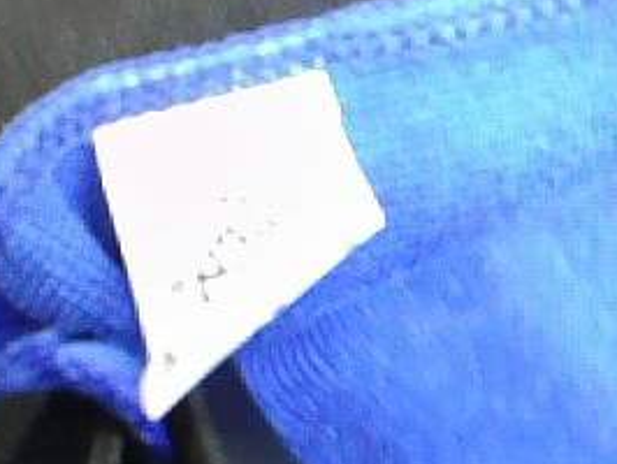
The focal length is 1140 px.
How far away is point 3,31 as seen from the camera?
16.3cm

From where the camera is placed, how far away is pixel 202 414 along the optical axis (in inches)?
4.03

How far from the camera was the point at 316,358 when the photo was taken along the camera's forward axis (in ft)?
0.474

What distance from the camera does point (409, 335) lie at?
14.8 cm

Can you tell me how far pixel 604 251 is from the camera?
15.2cm

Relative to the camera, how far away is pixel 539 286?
0.150 metres

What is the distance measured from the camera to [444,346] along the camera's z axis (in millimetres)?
148

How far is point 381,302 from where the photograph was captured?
14.8 centimetres
